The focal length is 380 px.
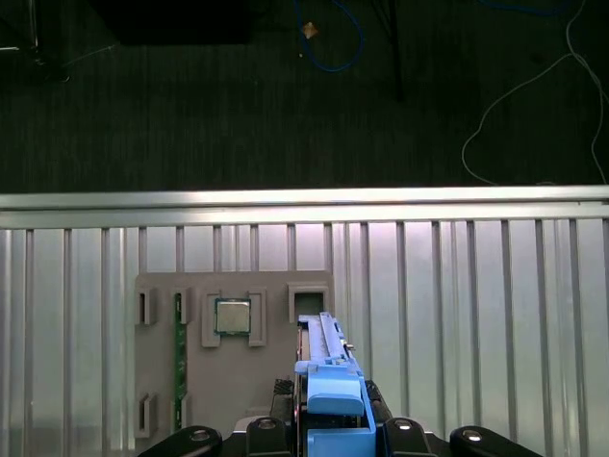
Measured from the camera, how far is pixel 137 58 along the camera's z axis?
48.59 inches

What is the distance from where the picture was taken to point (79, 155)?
120.9cm

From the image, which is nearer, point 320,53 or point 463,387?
point 463,387

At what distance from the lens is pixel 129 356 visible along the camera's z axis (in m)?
0.40

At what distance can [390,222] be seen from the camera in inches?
16.48

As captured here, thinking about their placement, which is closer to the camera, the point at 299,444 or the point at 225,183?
the point at 299,444

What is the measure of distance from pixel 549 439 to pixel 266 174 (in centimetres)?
99.6

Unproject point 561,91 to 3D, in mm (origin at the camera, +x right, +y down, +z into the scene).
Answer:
(887, -472, 1303)

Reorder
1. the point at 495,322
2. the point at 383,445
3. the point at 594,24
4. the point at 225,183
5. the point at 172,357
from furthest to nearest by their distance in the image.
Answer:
the point at 594,24
the point at 225,183
the point at 495,322
the point at 172,357
the point at 383,445

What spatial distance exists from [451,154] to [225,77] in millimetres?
788

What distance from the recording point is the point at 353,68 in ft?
4.15

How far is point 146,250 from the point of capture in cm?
40.4

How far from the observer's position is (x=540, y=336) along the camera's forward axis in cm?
41.6

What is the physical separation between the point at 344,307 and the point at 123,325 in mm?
235

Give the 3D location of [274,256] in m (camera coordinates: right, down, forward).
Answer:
(-0.032, 0.030, 0.408)

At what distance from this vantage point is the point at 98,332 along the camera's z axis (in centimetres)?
39.7

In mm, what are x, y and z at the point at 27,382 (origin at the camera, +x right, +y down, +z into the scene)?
(-289, 161, 391)

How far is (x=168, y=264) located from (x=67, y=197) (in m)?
0.13

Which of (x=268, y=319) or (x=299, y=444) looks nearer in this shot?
(x=299, y=444)

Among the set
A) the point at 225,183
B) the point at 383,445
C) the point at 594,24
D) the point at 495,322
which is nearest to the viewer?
the point at 383,445

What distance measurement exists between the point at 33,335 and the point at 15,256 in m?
0.09

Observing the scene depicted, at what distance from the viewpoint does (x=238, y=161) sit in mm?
1230

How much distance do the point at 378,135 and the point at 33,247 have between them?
1059 millimetres
